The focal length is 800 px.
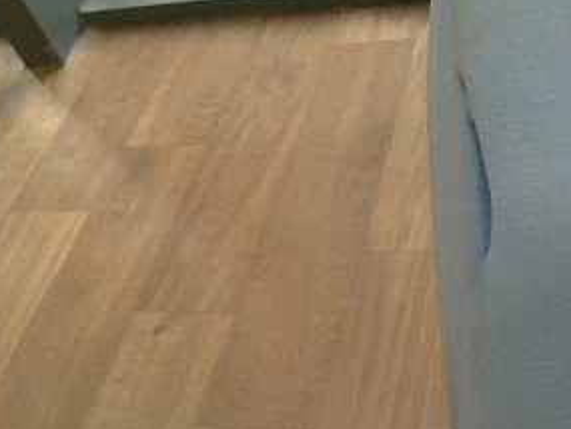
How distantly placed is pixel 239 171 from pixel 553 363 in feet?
2.817

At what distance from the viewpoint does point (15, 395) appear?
797 millimetres

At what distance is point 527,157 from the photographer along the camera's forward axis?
0.074 meters

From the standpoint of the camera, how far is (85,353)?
0.803 meters

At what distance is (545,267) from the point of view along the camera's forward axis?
0.227 ft

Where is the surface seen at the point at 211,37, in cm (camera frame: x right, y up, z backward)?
(-9.6, 23.6, -114.5)

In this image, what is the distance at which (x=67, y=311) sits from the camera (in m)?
0.855

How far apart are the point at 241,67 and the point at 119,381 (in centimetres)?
47.0

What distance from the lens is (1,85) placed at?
1235mm

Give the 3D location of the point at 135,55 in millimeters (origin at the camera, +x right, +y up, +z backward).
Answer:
(-202, 215, -1175)

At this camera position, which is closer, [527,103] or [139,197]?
[527,103]

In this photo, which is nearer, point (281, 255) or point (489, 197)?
point (489, 197)

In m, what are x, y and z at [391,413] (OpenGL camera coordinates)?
(0.086, -0.162, -0.636)

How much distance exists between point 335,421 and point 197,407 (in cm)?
13.3

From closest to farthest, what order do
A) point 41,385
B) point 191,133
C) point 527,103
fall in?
point 527,103
point 41,385
point 191,133

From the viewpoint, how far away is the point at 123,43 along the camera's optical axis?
1.208 m

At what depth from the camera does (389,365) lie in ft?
2.199

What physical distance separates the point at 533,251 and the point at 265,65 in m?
0.999

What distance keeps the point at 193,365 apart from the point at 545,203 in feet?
2.294

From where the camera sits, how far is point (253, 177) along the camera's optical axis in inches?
35.73

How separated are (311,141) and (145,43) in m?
0.382

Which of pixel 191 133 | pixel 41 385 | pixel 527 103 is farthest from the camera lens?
pixel 191 133

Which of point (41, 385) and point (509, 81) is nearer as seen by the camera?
point (509, 81)
